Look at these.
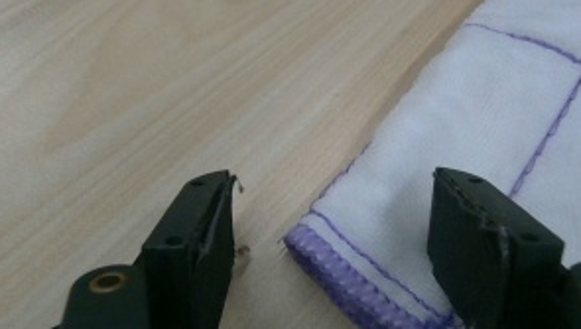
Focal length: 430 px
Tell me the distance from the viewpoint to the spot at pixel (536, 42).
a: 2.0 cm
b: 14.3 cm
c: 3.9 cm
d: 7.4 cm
b: 14.3 cm
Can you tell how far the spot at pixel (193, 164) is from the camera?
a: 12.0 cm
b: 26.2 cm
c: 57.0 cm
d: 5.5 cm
a: 12.0 cm
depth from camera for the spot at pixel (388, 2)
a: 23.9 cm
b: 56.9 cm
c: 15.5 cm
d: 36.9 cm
c: 15.5 cm
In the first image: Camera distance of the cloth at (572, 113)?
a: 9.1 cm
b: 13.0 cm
b: 13.0 cm
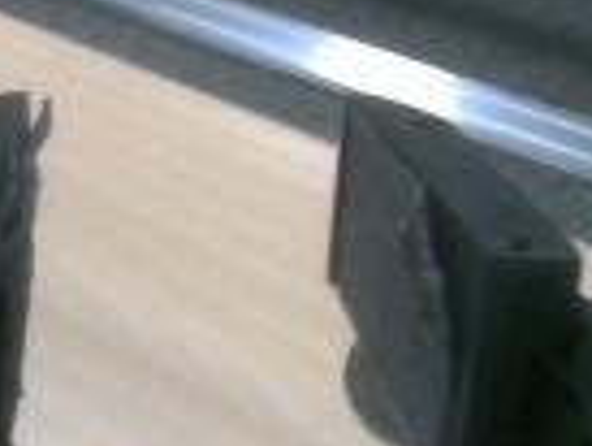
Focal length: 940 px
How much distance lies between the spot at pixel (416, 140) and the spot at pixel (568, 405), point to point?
2.8 cm.
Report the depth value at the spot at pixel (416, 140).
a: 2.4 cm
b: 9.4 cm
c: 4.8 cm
b: 9.4 cm
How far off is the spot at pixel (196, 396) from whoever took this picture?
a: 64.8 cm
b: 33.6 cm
b: 33.6 cm
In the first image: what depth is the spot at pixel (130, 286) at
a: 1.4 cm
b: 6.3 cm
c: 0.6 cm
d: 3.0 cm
b: 6.3 cm
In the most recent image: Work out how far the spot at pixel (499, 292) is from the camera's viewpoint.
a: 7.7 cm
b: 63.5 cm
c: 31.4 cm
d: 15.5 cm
a: 7.7 cm
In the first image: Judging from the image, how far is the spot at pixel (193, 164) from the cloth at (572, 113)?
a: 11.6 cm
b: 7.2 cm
a: 11.6 cm
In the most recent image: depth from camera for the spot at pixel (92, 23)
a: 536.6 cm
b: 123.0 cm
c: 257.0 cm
b: 123.0 cm
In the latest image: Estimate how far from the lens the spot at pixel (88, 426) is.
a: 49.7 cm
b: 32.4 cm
b: 32.4 cm
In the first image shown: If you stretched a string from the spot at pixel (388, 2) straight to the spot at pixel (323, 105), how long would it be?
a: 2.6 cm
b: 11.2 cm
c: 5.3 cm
c: 5.3 cm
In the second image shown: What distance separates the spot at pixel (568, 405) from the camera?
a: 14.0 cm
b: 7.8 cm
b: 7.8 cm
